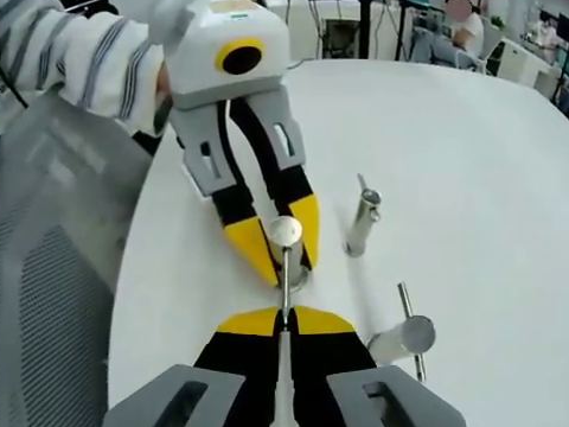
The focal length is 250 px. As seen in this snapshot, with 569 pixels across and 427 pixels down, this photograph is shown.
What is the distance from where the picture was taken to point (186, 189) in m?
0.247

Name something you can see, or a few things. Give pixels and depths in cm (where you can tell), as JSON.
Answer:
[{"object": "held pin", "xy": [285, 231], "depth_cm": 13.3}, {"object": "thin cotter pin", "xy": [285, 279]}]

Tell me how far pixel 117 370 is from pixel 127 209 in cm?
17.0

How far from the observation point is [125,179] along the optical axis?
24.4 centimetres

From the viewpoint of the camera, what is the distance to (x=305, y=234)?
0.525 feet

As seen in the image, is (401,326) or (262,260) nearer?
(401,326)

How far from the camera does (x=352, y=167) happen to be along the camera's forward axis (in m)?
0.252

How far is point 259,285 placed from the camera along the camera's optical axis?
181mm

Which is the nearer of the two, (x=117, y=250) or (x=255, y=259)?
(x=255, y=259)

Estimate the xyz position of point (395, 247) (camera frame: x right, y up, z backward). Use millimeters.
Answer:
(92, -29, -193)

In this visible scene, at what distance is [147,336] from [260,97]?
0.641 ft

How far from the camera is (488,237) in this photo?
0.186 m

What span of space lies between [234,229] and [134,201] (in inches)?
6.92

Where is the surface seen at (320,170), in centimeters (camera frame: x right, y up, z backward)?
(3.7, 4.4, -25.2)

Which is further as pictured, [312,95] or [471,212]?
[312,95]

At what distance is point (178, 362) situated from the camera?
0.472 feet

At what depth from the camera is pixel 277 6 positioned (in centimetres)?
142.1
